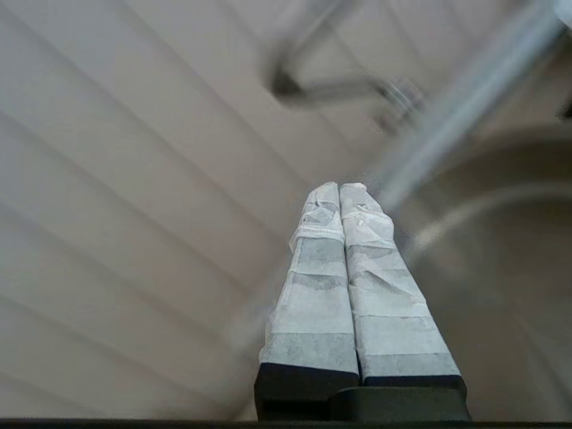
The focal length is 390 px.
> I need the actual distance from pixel [289, 80] to pixel [2, 16], not the on-screen one.
Approx. 10 inches.
> Could you estimate how far pixel [111, 172] is from the camera?
Approx. 16 inches.
> Which is nearer to us in this shot, pixel [2, 16] or pixel [108, 248]?
Pixel [2, 16].
> What is the depth value of pixel [522, 302]?
Approx. 14 inches.
> Pixel [289, 80] — depth?
Approx. 17 inches.
